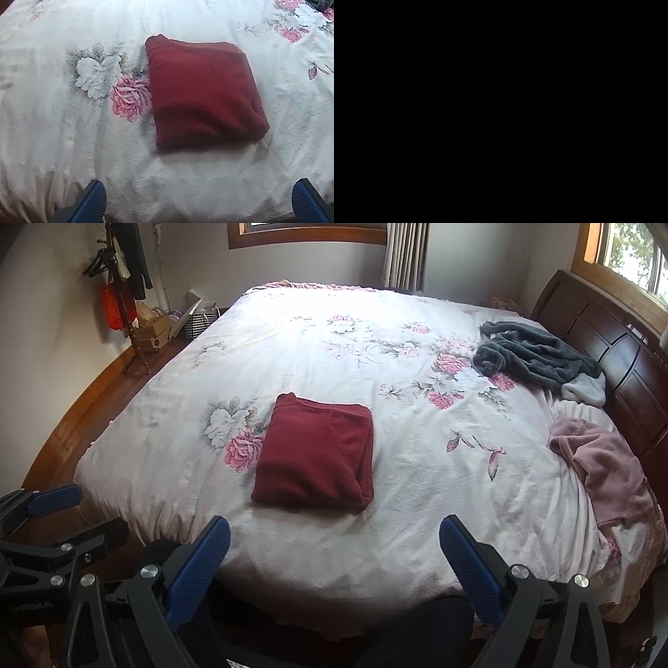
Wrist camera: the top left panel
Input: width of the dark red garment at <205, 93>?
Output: About 23.7 cm across.
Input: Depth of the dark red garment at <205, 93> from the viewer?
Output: About 52.3 cm.
